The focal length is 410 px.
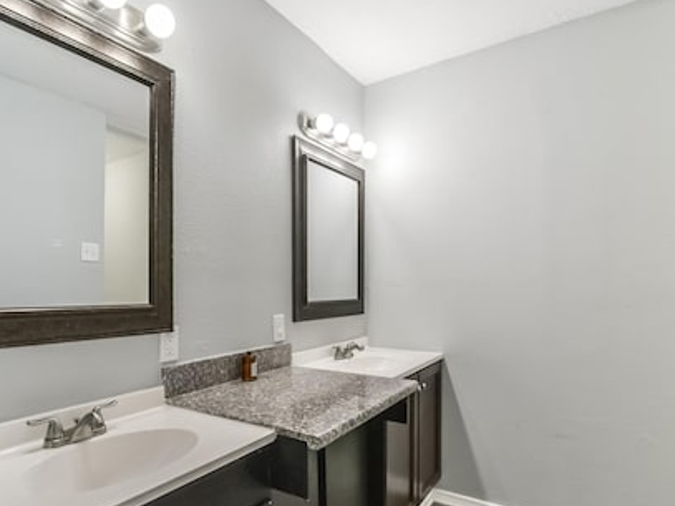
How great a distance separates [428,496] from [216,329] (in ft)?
5.24

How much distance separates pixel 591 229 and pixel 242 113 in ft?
5.60

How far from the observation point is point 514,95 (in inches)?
91.1

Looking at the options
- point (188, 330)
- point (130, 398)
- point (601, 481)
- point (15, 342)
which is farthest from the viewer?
point (601, 481)

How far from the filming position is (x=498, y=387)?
2225 millimetres

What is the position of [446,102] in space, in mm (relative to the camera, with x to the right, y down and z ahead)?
(605, -846, 2490)

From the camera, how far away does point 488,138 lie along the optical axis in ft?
7.71

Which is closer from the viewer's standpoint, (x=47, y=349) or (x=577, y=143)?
(x=47, y=349)

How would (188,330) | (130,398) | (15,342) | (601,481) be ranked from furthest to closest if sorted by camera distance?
(601,481) > (188,330) > (130,398) > (15,342)

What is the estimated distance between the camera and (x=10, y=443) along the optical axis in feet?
3.01

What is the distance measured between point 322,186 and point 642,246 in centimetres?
152

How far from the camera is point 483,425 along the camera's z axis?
2244mm

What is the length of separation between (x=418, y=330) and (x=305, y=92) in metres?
1.46

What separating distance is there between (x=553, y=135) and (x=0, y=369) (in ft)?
8.00

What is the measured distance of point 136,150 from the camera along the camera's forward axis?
130cm

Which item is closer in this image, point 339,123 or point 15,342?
point 15,342

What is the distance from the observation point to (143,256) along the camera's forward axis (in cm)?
129

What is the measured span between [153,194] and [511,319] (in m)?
1.84

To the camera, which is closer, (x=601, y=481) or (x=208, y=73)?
(x=208, y=73)

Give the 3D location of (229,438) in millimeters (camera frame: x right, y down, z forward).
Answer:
(-277, 474, 994)

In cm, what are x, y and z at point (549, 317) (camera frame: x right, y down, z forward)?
(105, 34, 215)

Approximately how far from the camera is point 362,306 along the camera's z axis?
2560mm

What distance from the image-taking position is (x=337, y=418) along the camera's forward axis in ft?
3.71
